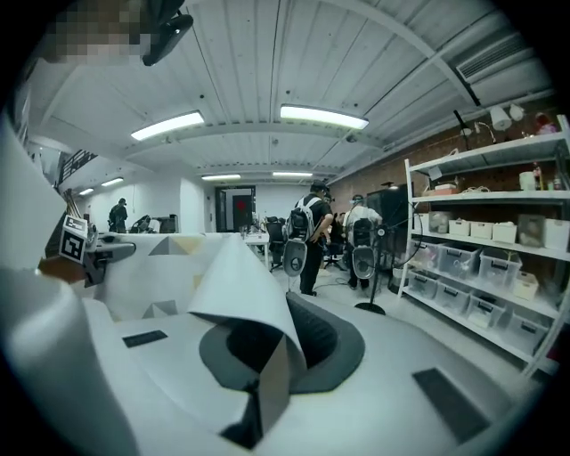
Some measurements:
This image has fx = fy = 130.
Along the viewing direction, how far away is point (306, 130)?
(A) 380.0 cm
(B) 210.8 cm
B
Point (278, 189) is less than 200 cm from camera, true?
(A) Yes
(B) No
B
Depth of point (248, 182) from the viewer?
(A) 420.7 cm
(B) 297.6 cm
A
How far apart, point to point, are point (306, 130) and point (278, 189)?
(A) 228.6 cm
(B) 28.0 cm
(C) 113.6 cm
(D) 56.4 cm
A
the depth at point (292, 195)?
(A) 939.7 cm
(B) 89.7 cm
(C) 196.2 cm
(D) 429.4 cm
D
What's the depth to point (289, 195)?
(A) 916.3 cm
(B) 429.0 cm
B
